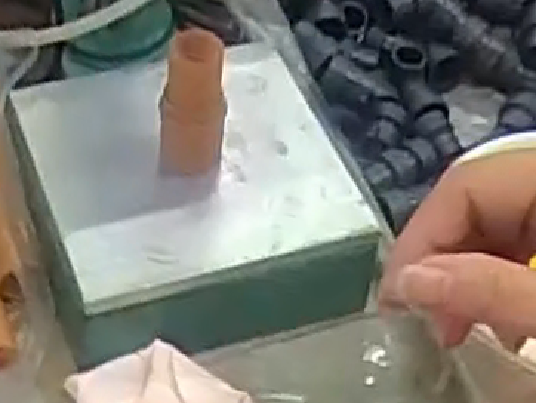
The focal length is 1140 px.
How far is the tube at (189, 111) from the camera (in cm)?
44.1
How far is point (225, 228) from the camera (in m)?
0.453
